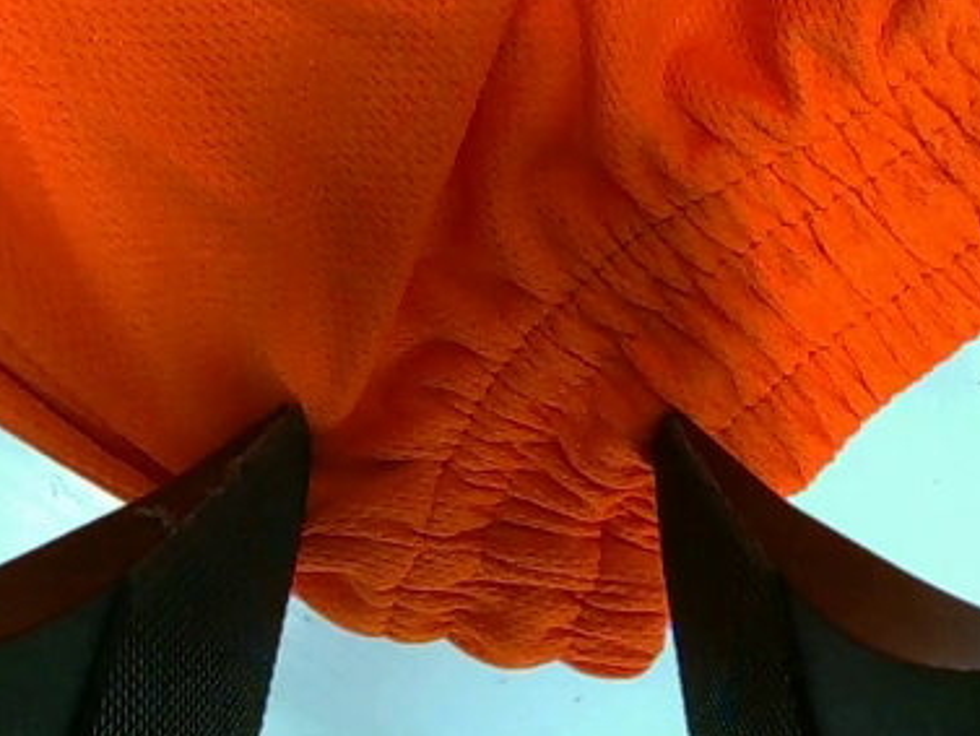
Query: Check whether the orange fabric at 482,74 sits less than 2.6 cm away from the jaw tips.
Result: nope
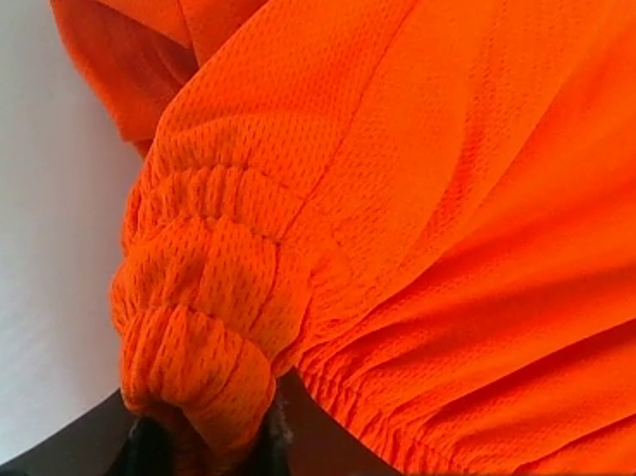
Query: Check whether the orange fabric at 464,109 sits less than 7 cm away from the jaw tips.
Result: nope
